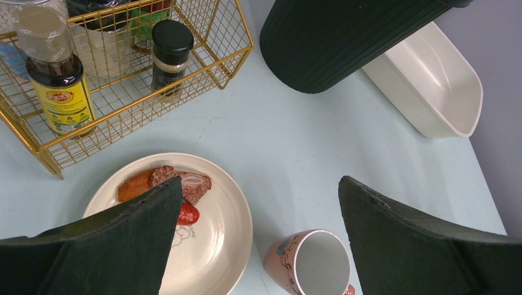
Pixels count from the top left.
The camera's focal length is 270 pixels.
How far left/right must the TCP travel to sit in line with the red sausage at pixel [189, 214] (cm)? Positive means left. +8.9
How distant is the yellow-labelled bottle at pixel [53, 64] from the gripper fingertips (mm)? 177
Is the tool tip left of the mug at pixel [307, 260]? Yes.
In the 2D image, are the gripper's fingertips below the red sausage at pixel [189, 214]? No.
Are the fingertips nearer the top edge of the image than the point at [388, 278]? Yes.
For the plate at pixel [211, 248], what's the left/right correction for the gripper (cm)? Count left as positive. +6.6
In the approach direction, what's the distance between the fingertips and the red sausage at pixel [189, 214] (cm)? 6.7
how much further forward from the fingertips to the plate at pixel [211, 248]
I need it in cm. 4.2
